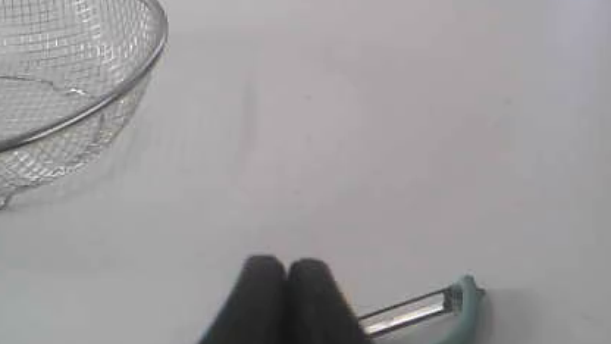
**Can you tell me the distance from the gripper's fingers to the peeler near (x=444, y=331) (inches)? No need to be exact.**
8in

